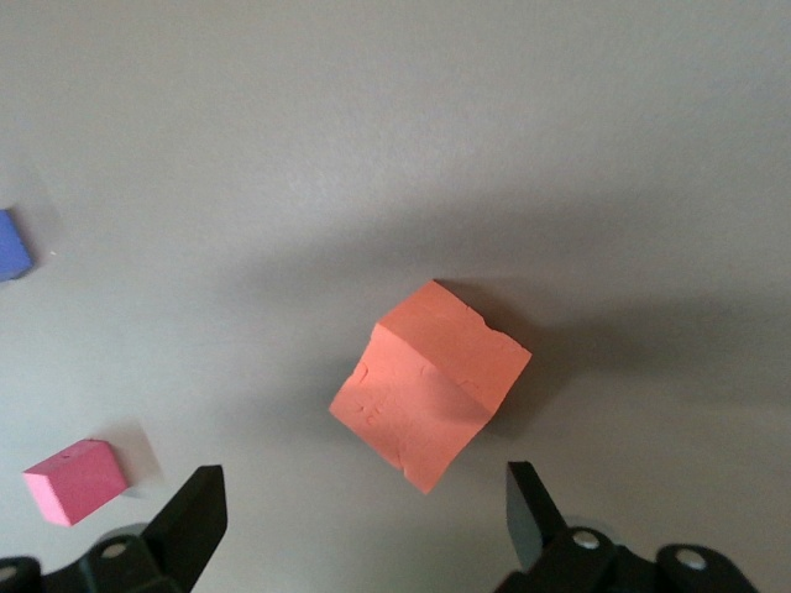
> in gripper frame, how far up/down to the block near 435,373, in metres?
The gripper should go 0.028 metres up.
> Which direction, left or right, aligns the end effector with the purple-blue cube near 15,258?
My answer: left.
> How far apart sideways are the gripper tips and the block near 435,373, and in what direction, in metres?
Just about 0.025 metres right.
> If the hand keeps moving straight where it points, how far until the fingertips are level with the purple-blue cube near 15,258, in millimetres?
211 millimetres ahead.
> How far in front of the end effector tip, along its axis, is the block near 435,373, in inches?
Around 0.9 inches to go.
